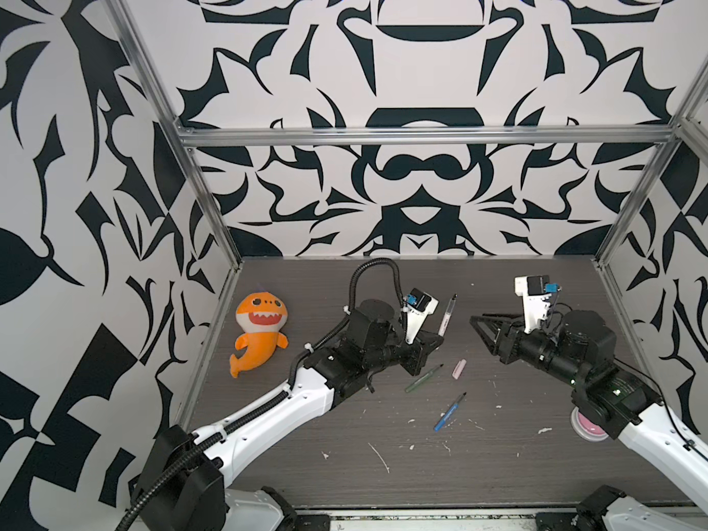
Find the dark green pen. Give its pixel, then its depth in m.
(415, 384), 0.958 m
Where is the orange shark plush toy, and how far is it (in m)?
(261, 317), 0.985 m
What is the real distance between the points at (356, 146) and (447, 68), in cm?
29.2
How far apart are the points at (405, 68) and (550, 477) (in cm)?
94.4
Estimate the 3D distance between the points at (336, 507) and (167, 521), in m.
0.432
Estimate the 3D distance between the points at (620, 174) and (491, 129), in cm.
39.0
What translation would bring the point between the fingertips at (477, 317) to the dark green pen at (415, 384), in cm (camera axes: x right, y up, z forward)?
-10.5, -17.7, 25.4
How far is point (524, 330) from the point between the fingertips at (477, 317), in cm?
10.4
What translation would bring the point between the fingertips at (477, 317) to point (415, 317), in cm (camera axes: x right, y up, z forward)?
-11.4, 0.2, -1.6
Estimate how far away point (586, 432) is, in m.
0.865
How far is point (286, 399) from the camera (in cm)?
51.0
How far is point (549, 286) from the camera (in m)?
0.609
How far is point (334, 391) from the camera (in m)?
0.559
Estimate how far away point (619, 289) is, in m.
1.227
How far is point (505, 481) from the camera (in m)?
0.822
